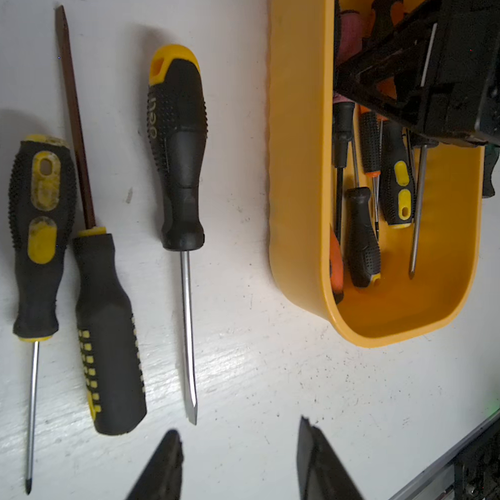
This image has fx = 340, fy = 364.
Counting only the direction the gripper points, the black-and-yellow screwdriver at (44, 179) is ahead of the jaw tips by 0.07 meters.
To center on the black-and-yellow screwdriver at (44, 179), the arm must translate left.
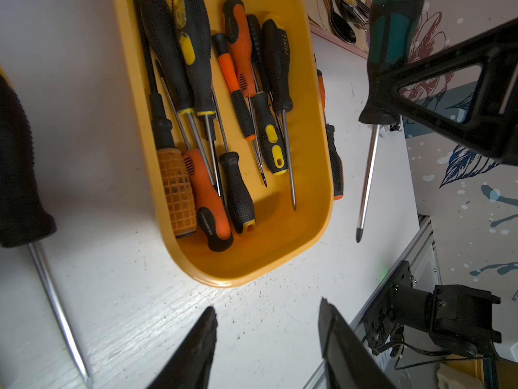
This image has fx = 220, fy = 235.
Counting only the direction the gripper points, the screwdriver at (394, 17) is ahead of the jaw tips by 0.10 meters.
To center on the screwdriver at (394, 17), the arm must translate right.
